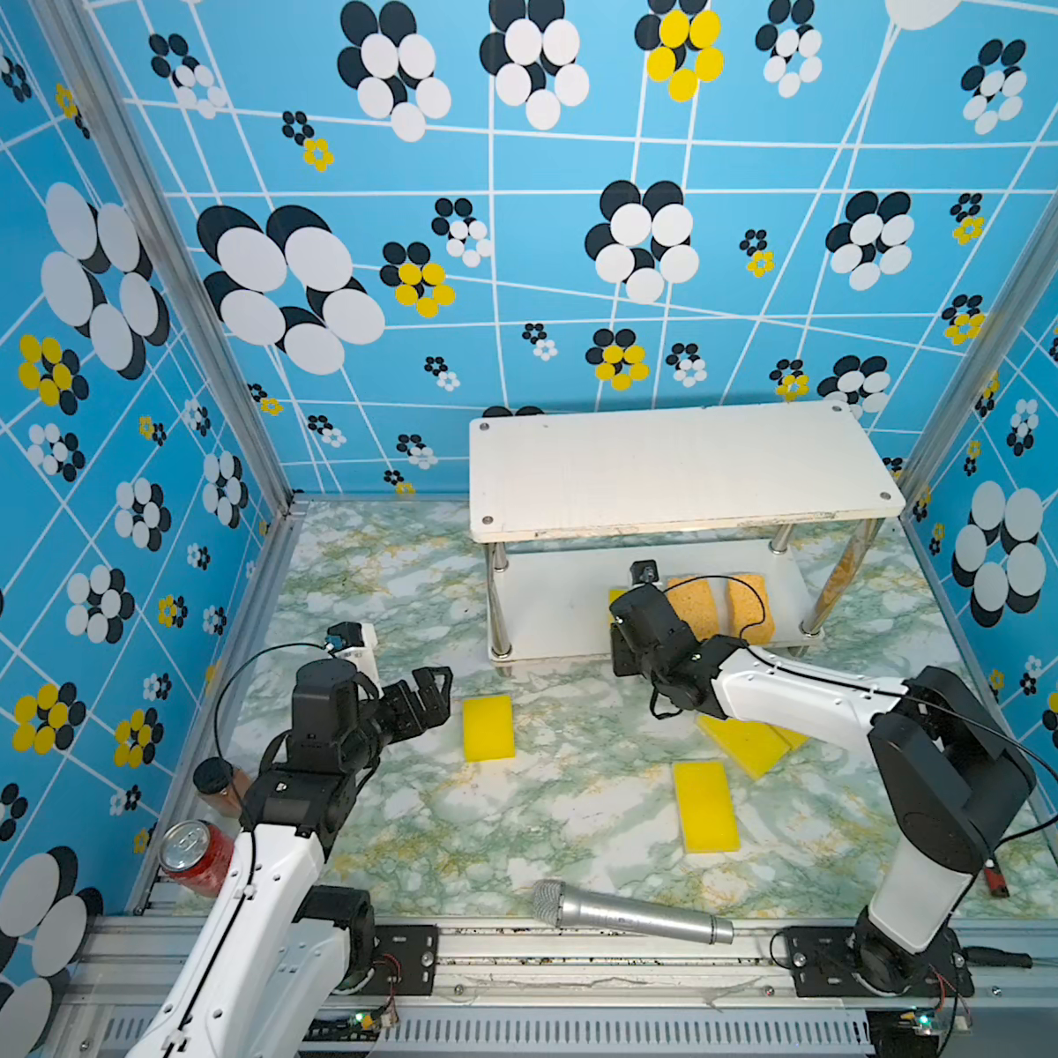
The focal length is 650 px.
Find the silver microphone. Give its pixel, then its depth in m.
(558, 905), 0.752 m
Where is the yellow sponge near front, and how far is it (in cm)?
(704, 790), 89.5 cm
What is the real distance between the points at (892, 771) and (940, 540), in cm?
83.2
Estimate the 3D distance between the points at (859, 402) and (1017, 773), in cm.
77.4
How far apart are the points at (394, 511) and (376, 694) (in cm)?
55.4
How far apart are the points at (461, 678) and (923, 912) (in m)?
0.635
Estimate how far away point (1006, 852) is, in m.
0.828
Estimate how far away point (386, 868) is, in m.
0.825
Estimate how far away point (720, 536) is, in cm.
117.1
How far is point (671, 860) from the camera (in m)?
0.826
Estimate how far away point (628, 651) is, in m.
0.843
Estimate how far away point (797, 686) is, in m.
0.577
